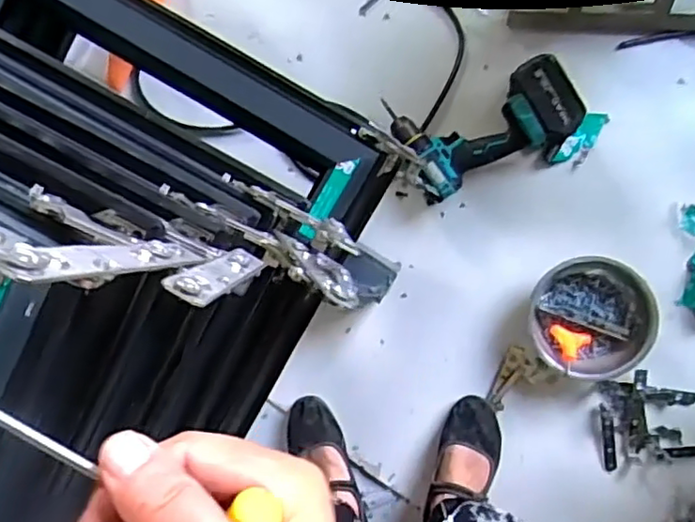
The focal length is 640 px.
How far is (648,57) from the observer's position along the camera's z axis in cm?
96.1

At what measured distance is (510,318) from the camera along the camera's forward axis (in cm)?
101.6

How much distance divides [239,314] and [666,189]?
2.405 feet

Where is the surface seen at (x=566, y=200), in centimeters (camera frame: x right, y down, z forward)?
(33.8, -9.3, 98.4)

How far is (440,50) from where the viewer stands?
3.245 feet

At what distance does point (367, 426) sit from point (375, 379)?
84 mm

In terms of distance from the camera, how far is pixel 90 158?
42.0 centimetres

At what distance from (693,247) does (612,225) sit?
127 mm

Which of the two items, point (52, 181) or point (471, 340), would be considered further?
point (471, 340)

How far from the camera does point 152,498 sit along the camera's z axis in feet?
0.635

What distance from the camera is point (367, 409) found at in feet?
3.513

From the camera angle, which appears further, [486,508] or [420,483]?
[420,483]

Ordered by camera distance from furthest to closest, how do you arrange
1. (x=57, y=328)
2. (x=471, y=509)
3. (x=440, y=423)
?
(x=440, y=423)
(x=471, y=509)
(x=57, y=328)

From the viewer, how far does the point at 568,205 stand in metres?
0.984

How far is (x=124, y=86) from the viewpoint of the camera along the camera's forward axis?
1.061 meters

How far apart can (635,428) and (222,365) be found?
73.3 cm

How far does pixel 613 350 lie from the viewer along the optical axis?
3.210 feet

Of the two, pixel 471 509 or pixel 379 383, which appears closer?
pixel 471 509

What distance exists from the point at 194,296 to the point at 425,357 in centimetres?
80.3

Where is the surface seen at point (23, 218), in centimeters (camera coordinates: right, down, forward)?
(-16.1, -2.1, 31.6)

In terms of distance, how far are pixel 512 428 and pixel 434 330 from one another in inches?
9.89

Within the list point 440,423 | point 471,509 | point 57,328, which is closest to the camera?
point 57,328

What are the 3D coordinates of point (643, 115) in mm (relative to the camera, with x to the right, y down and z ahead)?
(452, -221, 974)
